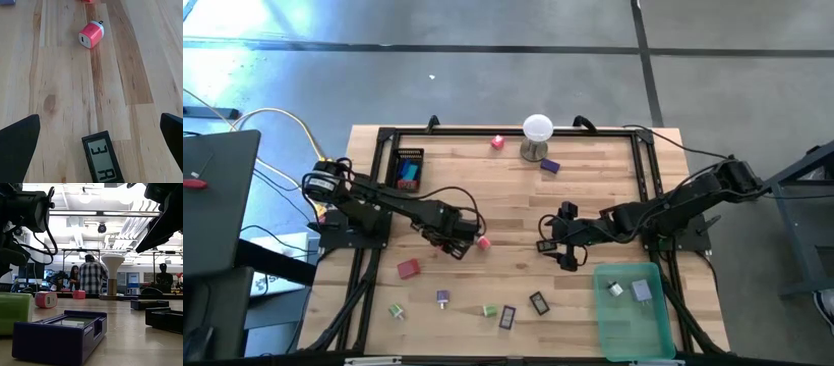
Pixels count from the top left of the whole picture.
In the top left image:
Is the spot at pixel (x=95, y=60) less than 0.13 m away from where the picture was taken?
nope
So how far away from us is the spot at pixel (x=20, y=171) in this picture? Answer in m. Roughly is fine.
0.08 m
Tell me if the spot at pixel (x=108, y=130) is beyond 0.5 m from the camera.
nope
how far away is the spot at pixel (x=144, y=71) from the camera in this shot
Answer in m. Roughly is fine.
0.27 m
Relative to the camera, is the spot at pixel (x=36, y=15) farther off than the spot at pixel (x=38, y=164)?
yep
